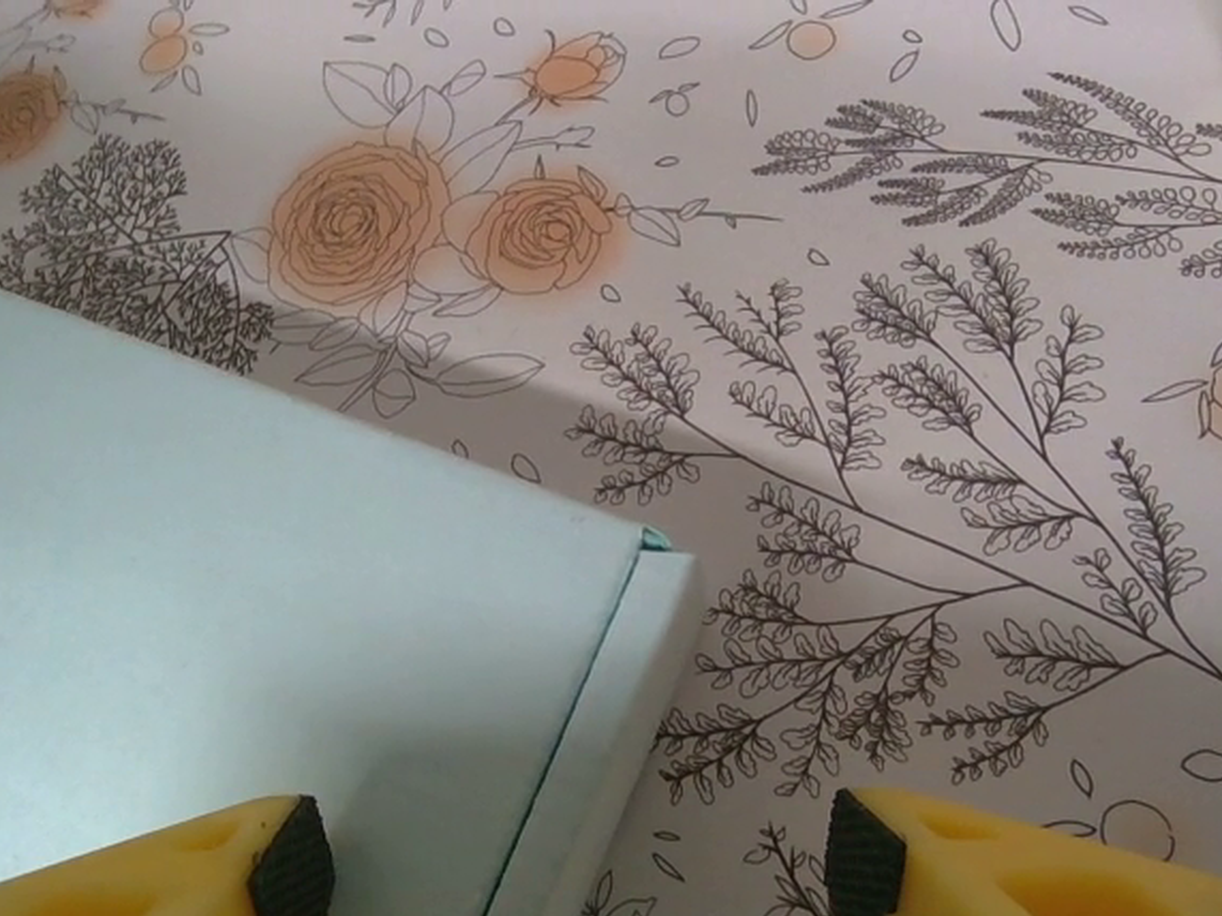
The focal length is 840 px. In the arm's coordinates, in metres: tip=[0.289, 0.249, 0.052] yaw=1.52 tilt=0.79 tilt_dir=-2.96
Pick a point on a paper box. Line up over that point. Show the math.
Paper box: at (200, 557)
Spot straight below the gripper: (579, 831)
Offset right in the image ≈ -0.054 m
Offset up in the image ≈ 0.035 m
Image right, in the arm's axes = (cos(yaw), sin(yaw)) = (cos(1.52), sin(1.52)) = (0.051, 0.999)
Image up, in the arm's axes = (-sin(yaw), cos(yaw)) = (-0.999, 0.051)
Move = offset right · image right + offset up · image up = -0.054 · (0.051, 0.999) + 0.035 · (-0.999, 0.051) = (-0.038, -0.052) m
Target = tip + move = (0.289, 0.249) + (-0.038, -0.052) = (0.251, 0.197) m
Distance to move = √((-0.038)² + (-0.052)²) = 0.064 m
Lined up already (within 0.02 m)? 0.064 ≥ 0.02, so no
